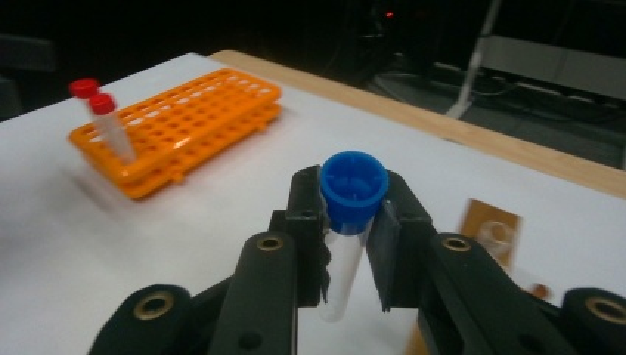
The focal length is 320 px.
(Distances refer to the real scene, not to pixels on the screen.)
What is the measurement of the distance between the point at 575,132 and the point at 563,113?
0.585 feet

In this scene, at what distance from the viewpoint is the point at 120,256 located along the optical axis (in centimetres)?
29.8

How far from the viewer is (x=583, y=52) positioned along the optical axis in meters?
1.315

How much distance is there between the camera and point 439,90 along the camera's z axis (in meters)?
1.882

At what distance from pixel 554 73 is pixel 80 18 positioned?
6.054 feet

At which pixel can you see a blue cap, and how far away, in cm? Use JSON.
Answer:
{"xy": [355, 184], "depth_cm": 9.6}

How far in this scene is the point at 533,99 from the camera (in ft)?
5.886

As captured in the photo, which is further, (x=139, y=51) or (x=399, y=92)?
(x=399, y=92)

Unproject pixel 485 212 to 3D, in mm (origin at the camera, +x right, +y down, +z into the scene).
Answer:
(122, 25, 225)

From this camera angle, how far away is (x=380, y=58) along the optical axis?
6.602 ft

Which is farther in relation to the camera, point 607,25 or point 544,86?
point 544,86

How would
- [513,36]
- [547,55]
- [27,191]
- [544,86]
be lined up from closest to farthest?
[27,191] < [547,55] < [513,36] < [544,86]

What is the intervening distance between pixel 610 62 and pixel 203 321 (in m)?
1.798

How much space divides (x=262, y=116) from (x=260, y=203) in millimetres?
150

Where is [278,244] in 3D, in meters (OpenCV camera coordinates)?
(-0.008, 0.015, 0.071)

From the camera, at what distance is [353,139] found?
0.440m

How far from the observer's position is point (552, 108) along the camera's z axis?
1.724 meters

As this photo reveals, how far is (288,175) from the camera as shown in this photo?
385 millimetres
